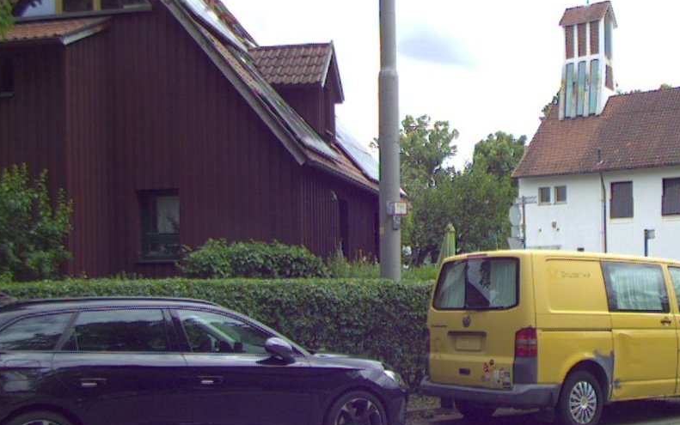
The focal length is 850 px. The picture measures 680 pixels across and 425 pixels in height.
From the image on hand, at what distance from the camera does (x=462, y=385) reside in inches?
354

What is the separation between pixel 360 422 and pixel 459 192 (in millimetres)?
13602

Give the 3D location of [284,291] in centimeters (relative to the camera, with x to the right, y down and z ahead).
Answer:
(-65, 91, 1013)

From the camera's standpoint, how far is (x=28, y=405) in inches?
245

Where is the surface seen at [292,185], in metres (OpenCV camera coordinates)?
(-0.86, -0.47, 16.10)

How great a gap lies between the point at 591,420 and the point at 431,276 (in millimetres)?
2418

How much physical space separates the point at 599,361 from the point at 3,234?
10.3 m

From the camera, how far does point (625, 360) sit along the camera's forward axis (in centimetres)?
933

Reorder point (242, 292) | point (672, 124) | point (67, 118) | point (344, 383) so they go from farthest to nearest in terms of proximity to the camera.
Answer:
1. point (672, 124)
2. point (67, 118)
3. point (242, 292)
4. point (344, 383)

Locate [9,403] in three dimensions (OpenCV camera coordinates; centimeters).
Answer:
(-237, 133, 622)

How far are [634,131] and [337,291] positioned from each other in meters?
47.1

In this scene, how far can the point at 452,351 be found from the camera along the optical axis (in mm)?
9288

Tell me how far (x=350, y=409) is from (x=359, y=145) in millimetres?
18011

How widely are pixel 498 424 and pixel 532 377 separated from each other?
0.72 meters

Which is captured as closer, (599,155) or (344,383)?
(344,383)

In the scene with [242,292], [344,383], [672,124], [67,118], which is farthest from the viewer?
[672,124]

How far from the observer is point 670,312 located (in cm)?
991

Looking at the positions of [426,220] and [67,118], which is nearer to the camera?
[67,118]

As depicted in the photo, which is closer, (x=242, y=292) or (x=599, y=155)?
(x=242, y=292)

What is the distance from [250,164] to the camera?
1637 cm

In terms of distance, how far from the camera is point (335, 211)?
1959 centimetres

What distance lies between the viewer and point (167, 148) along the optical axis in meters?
16.9

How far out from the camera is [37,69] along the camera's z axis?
1619cm
